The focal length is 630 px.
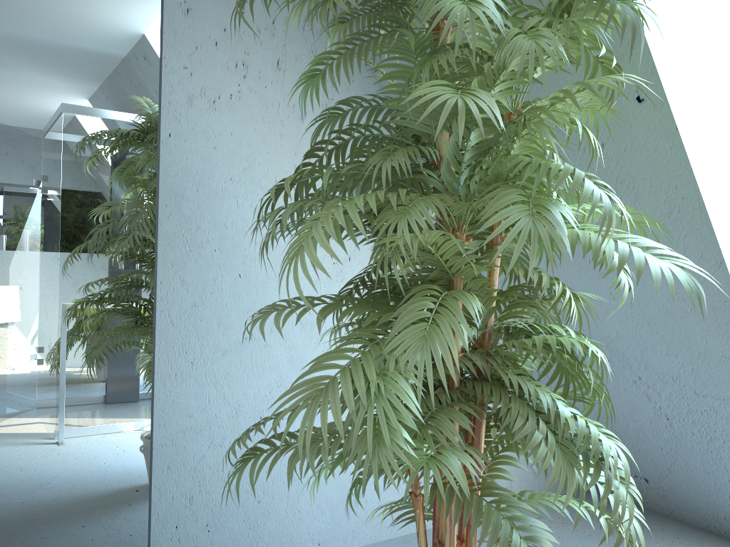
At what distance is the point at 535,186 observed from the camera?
1.07m

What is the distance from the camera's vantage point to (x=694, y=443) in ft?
8.16

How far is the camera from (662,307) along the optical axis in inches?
85.8

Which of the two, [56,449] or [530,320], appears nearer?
[530,320]

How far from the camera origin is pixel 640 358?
242 centimetres

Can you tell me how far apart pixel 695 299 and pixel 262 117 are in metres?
1.60

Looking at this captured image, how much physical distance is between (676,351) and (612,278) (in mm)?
344

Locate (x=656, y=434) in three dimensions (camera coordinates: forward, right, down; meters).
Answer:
(2.63, 1.21, 0.67)

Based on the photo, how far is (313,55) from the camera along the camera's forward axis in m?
2.38

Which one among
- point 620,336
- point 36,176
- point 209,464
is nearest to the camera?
point 36,176

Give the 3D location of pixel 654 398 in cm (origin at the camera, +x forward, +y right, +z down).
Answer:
(250, 114, 49)

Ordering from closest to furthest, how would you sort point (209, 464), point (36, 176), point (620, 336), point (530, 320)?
point (530, 320) < point (36, 176) < point (209, 464) < point (620, 336)

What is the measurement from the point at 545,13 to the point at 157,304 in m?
1.49

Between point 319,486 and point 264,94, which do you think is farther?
point 319,486

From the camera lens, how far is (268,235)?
4.82ft

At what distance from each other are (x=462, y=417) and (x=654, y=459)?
1959mm

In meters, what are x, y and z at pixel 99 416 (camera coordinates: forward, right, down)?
(2.00, -0.84, 0.45)

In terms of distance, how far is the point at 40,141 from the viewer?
190 cm

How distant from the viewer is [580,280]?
239 centimetres

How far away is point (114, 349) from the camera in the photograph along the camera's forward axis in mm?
2024

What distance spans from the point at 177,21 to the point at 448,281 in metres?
1.40

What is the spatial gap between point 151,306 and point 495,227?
4.05 feet

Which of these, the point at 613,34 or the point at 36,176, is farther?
the point at 36,176
